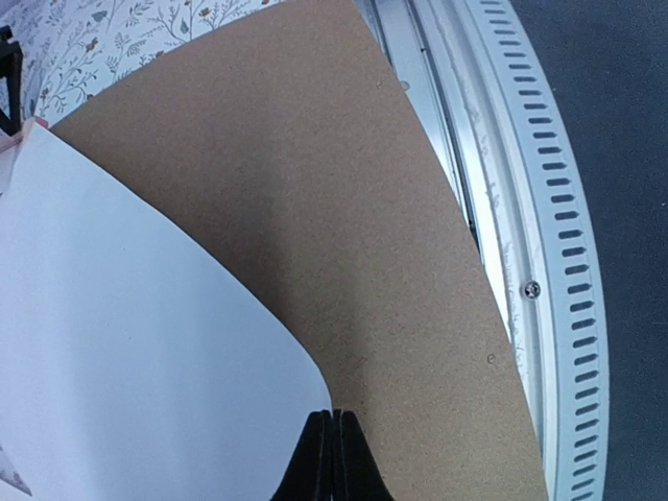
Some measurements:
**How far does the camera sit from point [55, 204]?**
about 0.225 metres

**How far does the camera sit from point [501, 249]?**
about 0.187 metres

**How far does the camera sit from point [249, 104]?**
about 0.222 metres

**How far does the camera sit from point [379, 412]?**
about 0.178 metres

